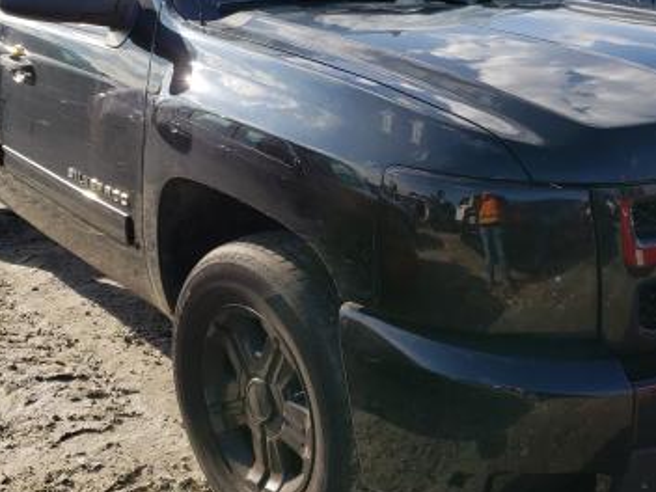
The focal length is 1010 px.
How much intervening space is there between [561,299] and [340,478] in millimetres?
735

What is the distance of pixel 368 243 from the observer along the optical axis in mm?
2168

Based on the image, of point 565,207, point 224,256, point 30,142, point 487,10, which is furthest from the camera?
point 30,142

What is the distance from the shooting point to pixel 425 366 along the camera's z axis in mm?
2070

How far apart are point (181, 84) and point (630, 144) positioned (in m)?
1.33

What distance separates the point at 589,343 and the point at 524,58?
76cm

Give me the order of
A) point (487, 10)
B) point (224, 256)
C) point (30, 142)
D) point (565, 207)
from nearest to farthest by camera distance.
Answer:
point (565, 207) → point (224, 256) → point (487, 10) → point (30, 142)

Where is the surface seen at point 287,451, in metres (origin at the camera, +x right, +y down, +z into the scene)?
(-0.11, 0.55, 2.78)

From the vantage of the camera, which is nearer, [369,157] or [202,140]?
[369,157]

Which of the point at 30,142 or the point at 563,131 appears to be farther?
the point at 30,142

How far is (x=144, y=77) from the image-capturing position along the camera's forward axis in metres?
2.98

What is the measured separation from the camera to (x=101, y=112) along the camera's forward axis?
3194 mm

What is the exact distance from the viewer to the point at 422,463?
85.3 inches

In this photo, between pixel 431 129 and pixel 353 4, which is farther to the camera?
pixel 353 4

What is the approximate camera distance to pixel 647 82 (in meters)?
2.27

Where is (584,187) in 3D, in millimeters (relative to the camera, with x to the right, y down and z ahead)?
(513, -117, 1980)

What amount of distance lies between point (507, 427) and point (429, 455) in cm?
20

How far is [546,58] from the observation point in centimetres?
243

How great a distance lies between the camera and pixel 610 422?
2002mm

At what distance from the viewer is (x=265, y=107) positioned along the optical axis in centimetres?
249

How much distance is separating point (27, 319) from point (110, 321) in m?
0.37

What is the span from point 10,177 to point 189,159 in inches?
62.7

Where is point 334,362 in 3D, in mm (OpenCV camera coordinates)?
(16, 264, 2316)
